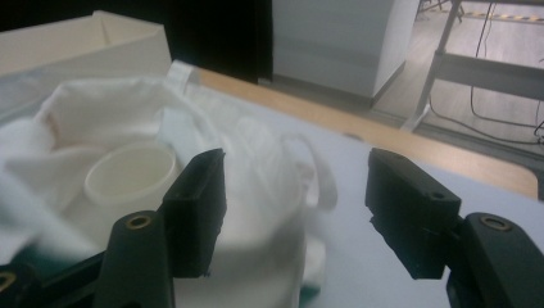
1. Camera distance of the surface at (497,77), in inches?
Around 55.1 in.
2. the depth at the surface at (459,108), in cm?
Close to 176.9 cm.
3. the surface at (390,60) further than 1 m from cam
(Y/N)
Y
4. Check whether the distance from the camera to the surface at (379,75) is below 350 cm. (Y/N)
Y
